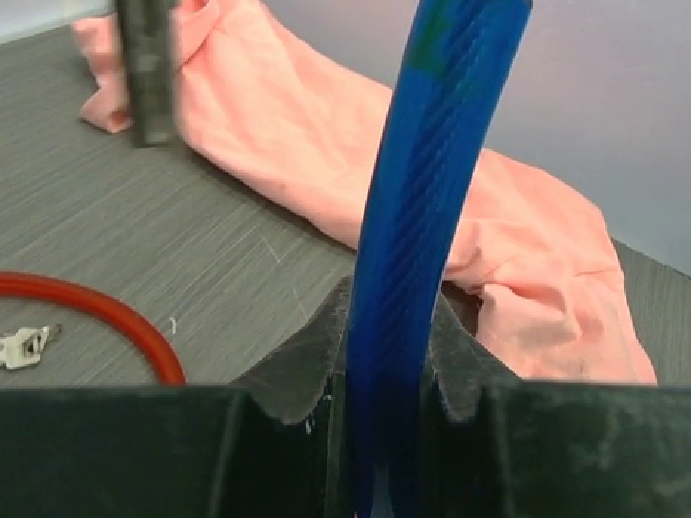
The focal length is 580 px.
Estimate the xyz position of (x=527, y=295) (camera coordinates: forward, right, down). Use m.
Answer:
(0.394, 0.126, 0.025)

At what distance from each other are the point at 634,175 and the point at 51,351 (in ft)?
1.719

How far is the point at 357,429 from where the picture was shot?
0.093 m

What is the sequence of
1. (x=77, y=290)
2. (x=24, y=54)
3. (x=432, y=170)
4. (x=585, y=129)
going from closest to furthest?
(x=432, y=170)
(x=77, y=290)
(x=24, y=54)
(x=585, y=129)

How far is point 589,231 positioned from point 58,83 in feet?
1.555

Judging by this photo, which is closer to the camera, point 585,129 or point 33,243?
point 33,243

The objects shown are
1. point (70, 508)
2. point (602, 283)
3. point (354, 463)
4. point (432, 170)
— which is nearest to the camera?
point (70, 508)

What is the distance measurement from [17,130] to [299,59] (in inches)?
9.50

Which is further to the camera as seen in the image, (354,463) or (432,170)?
(354,463)

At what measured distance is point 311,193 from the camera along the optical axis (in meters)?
0.433

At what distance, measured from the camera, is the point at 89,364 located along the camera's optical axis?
0.333 meters

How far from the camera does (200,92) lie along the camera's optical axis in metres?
0.472

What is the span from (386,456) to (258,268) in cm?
32.3

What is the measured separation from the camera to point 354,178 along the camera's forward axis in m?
0.474

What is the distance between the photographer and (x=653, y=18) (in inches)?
18.67

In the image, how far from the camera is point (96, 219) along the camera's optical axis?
0.405 metres

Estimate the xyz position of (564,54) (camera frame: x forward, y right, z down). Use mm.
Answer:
(527, 208, -195)

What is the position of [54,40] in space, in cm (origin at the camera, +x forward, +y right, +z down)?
(53.7, -26.5, -20.0)

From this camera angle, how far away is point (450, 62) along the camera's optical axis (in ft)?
0.208

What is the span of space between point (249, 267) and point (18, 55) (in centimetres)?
29.8

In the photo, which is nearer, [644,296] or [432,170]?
[432,170]

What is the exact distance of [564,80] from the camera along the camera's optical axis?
21.26 inches

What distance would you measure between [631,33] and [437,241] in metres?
0.521
